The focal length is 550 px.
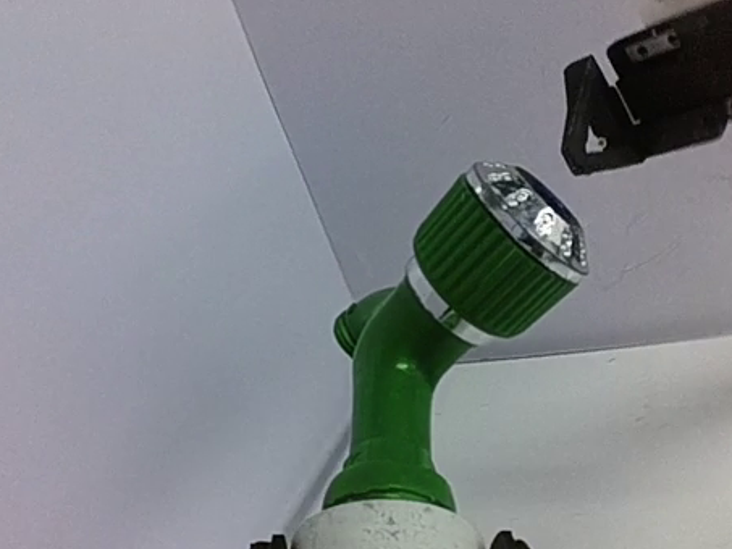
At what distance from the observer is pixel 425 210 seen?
2.654ft

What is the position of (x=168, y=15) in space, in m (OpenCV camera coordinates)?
(-0.266, -0.345, 0.648)

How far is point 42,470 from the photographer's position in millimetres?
428

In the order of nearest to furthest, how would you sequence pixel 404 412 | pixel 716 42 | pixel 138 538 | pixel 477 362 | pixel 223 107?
pixel 404 412 → pixel 716 42 → pixel 138 538 → pixel 223 107 → pixel 477 362

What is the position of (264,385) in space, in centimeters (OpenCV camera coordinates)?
(-13.5, 14.5, 70.9)

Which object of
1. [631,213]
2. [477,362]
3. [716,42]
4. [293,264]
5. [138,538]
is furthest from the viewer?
[477,362]

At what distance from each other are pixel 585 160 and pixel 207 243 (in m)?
0.520

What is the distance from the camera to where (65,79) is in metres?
0.510

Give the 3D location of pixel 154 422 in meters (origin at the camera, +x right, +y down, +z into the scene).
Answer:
(-0.230, 0.158, 0.550)

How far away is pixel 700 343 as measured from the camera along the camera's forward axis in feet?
2.196

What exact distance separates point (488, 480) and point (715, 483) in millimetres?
268

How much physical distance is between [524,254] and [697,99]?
216mm

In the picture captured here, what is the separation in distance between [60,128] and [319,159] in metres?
0.422

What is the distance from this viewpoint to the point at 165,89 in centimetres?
63.4

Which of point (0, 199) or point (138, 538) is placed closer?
point (0, 199)

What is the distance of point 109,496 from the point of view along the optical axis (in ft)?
1.578

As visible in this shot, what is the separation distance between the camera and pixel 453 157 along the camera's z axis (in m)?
0.751

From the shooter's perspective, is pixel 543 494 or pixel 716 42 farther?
pixel 543 494

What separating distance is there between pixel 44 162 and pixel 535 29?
584 millimetres

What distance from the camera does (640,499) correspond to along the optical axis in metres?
0.497

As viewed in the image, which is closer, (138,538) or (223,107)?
(138,538)

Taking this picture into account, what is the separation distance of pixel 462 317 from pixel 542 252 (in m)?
0.022

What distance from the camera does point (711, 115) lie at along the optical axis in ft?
0.786
